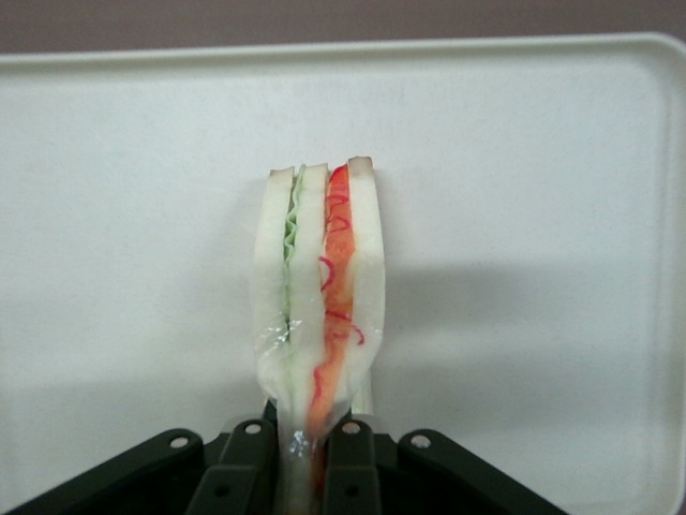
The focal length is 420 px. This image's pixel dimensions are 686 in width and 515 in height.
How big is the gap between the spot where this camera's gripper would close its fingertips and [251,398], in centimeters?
7.3

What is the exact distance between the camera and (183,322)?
216mm

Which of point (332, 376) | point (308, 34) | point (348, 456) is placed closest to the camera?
point (348, 456)

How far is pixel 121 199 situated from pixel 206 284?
0.196 ft

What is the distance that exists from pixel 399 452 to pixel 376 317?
0.043m

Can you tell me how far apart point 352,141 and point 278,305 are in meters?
0.103

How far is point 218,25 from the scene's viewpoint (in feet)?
0.660

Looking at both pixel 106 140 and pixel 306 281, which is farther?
pixel 106 140

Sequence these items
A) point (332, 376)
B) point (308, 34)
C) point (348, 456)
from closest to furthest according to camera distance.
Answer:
point (348, 456) < point (332, 376) < point (308, 34)

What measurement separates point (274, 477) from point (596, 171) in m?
0.207

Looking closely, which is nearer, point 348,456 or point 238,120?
point 348,456

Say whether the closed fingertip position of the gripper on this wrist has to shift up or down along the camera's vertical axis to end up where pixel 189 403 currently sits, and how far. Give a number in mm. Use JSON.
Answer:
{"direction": "down", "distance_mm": 23}

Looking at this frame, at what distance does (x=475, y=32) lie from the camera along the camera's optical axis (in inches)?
8.06

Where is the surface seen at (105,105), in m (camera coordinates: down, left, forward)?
(-0.077, 0.117, 0.202)

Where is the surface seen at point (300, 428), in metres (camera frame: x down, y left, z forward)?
(0.048, 0.013, 0.121)

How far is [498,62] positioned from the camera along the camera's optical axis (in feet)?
0.673

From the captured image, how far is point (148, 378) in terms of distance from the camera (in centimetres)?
22.0

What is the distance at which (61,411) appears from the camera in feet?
0.723

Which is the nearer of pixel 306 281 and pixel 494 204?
pixel 306 281

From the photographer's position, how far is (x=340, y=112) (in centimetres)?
20.6

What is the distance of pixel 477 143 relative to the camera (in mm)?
209

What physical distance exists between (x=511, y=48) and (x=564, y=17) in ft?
0.101

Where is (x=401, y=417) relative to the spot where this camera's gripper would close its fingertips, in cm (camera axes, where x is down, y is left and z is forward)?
(3.2, -4.2, 6.2)

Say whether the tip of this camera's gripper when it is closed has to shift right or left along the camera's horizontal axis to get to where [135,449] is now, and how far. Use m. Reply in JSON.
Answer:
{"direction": "left", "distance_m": 0.042}

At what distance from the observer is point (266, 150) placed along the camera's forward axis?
207 mm

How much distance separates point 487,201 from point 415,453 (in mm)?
145

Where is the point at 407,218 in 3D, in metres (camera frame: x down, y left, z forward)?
(-0.023, -0.032, 0.212)
